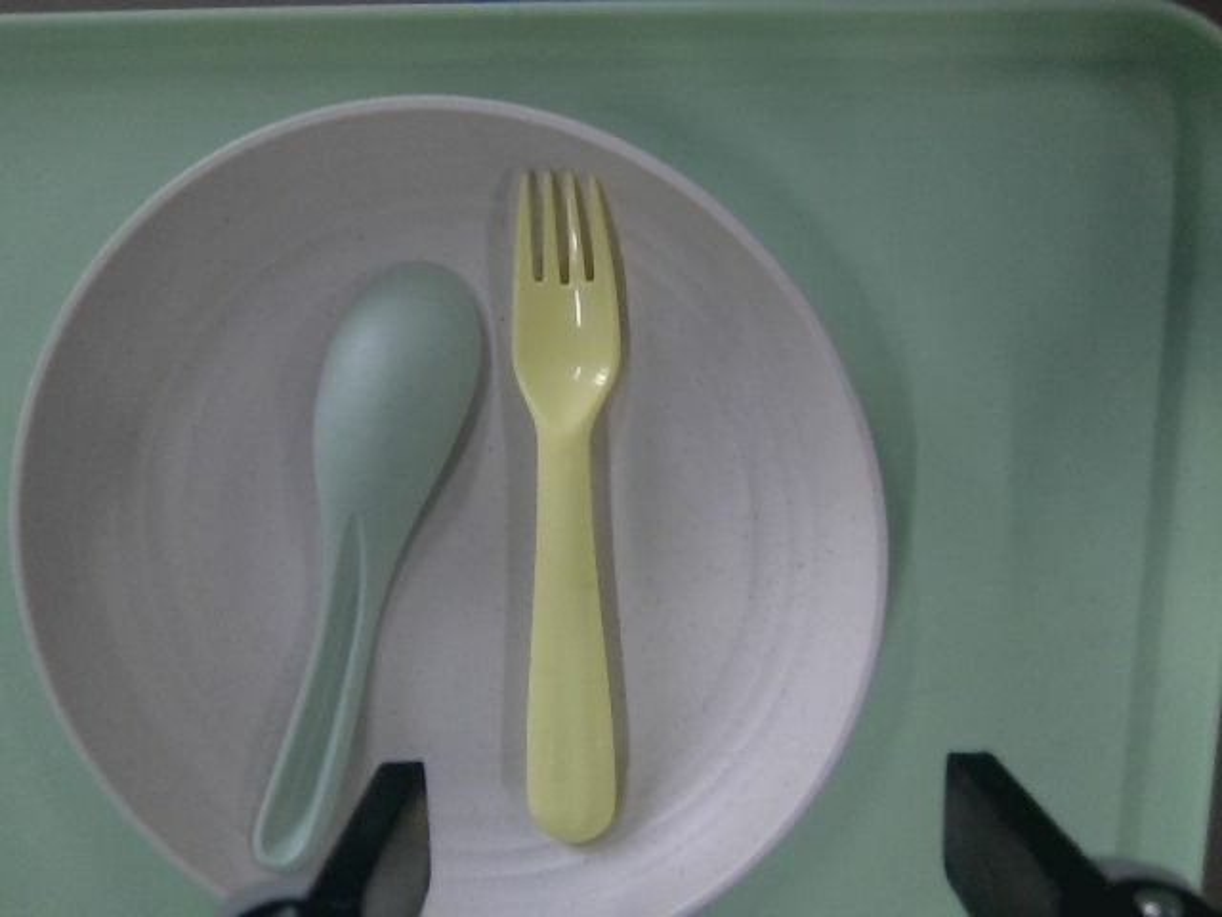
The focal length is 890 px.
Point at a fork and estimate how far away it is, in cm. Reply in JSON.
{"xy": [571, 574], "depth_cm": 21.3}
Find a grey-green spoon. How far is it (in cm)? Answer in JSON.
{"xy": [373, 516], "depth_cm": 21.3}
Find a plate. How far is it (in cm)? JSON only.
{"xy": [764, 574], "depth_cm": 21.8}
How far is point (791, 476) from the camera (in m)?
0.211
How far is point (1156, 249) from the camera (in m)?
0.205
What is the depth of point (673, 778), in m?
0.226
